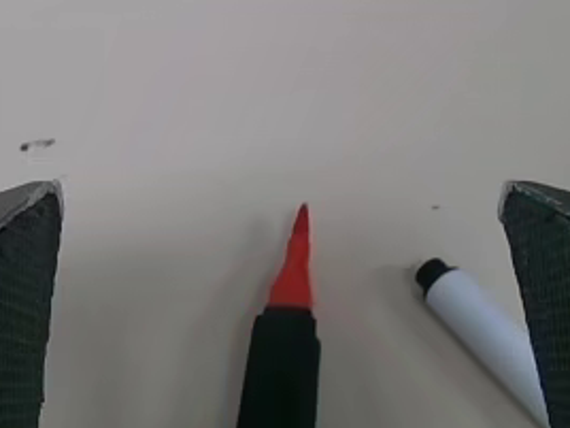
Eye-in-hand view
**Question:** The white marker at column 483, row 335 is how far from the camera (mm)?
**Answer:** around 163 mm

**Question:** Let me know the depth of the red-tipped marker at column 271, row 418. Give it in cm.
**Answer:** around 15.4 cm

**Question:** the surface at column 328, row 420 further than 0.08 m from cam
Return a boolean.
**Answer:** true

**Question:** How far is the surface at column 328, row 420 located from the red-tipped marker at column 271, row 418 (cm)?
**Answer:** around 1.3 cm

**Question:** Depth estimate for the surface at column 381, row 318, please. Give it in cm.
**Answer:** around 17.3 cm

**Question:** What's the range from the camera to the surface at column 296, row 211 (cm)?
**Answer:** around 19.1 cm

